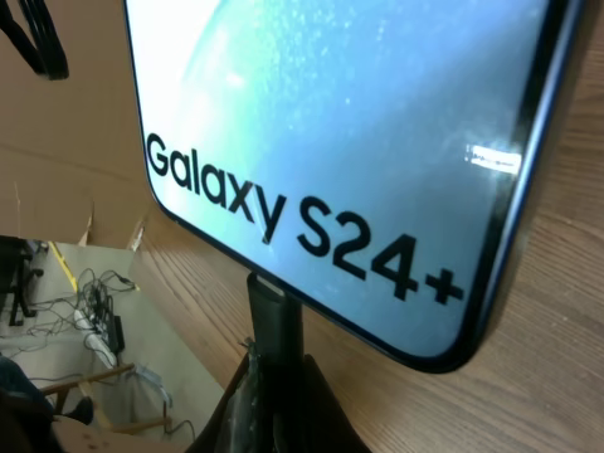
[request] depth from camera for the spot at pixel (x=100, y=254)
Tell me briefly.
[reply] Around 2.65 m.
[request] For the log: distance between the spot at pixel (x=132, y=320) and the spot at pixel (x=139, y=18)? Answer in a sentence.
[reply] They're about 2.48 m apart.
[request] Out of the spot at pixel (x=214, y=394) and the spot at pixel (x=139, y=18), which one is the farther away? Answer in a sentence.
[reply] The more distant is the spot at pixel (x=214, y=394).
